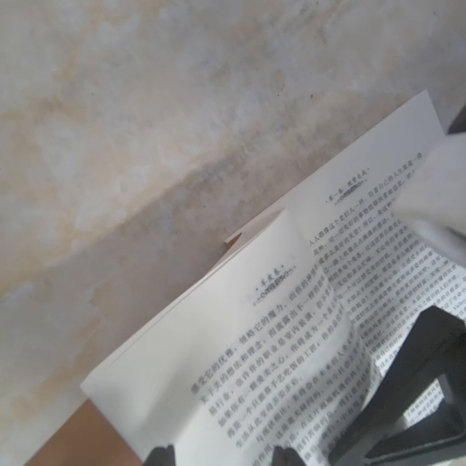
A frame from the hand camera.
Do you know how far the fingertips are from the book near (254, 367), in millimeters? about 36 millimeters
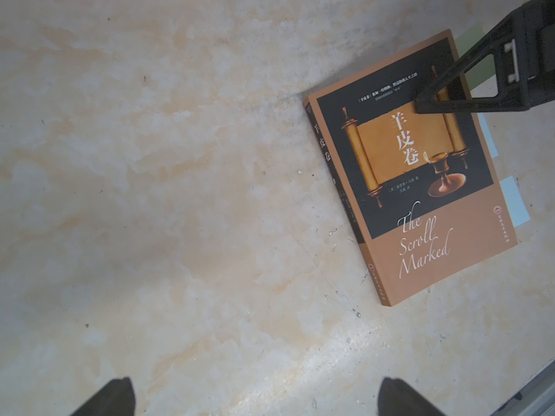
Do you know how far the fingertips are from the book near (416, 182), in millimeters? about 246 millimeters
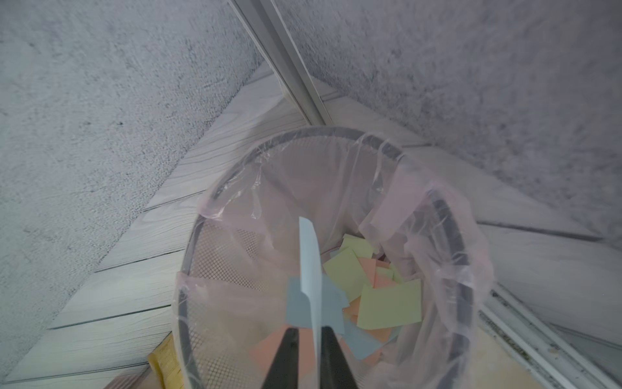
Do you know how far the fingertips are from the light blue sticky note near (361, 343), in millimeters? about 195 millimeters
